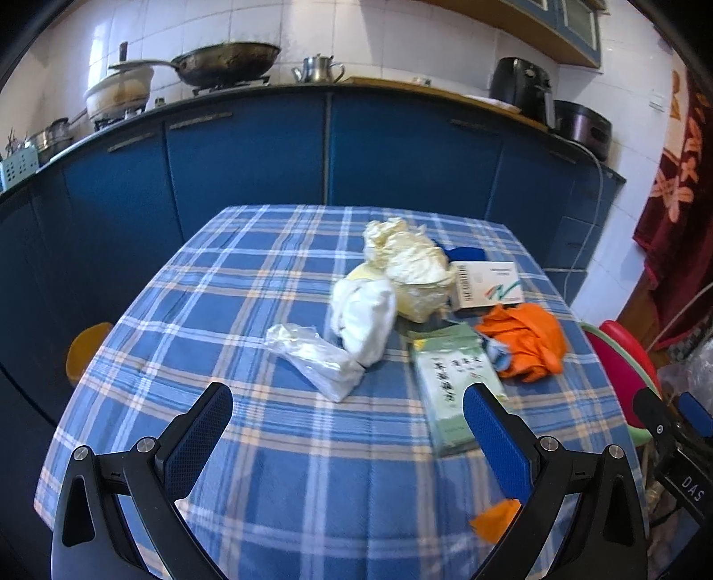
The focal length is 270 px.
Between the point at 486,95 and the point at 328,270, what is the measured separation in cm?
125.0

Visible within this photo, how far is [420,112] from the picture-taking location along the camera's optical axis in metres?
0.51

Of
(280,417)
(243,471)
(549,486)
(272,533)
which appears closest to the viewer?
(549,486)

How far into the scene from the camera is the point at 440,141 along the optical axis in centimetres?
56.5

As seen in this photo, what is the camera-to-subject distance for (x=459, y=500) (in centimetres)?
13.3

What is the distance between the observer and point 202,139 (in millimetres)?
471

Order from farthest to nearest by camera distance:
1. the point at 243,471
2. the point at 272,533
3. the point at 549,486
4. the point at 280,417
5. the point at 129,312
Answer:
the point at 129,312 → the point at 280,417 → the point at 243,471 → the point at 272,533 → the point at 549,486

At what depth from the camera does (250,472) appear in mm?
144

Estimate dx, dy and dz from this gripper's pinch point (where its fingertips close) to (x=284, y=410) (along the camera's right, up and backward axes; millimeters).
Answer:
(-46, -39, -50)

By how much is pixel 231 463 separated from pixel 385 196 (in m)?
0.65

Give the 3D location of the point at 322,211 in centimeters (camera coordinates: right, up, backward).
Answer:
(-4.9, 16.4, -46.0)

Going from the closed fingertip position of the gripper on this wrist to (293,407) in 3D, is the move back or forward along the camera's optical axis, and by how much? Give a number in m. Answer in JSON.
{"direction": "forward", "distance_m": 0.054}

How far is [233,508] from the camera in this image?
12.3 cm

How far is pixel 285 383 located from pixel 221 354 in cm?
6.5

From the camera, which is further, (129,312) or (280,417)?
(129,312)

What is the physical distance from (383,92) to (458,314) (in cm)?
51.8

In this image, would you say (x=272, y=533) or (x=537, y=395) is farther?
(x=537, y=395)

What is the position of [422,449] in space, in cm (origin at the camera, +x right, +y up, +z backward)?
(4.9, -9.7, -16.4)

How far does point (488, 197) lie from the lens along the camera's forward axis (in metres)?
0.69

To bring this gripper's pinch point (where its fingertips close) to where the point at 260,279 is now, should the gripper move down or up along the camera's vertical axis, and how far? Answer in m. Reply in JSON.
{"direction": "up", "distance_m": 0.064}

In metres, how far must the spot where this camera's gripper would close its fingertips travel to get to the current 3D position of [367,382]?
0.08

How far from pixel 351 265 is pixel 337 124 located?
1.303 ft

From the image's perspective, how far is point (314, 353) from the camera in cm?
18.6

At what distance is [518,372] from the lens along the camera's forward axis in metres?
0.19

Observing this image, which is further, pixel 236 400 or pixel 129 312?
pixel 129 312

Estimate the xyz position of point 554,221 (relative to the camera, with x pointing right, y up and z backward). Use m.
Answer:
(0.749, 0.308, -0.770)

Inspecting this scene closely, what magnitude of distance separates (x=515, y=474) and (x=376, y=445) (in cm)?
11.9
